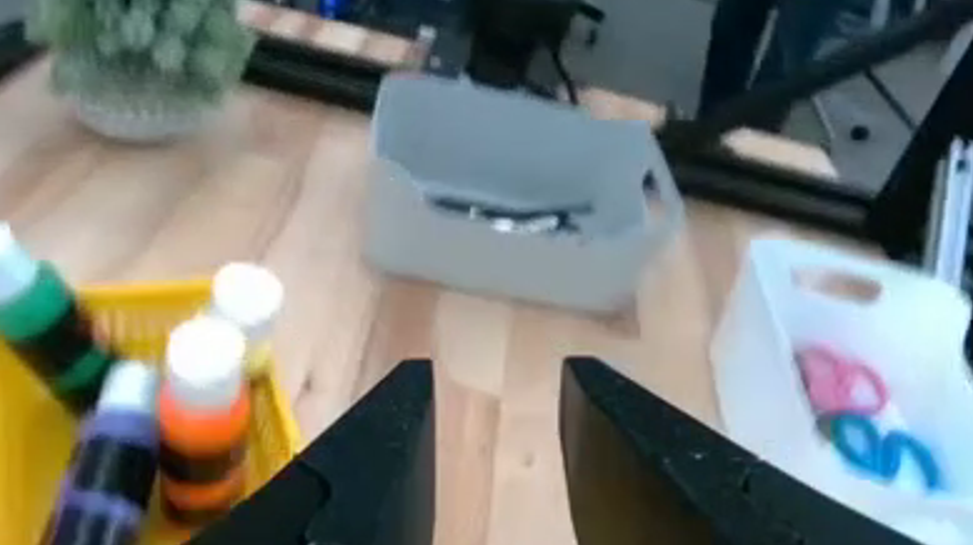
### Which way, up or down in the wrist camera picture, should the jaws move so they point straight at the small paint bottles at column 131, row 401? Tell me briefly.
Looks like down.

### what sideways move puts the gripper in line with the small paint bottles at column 131, row 401? Tell me briefly.
From here, 0.133 m to the left.

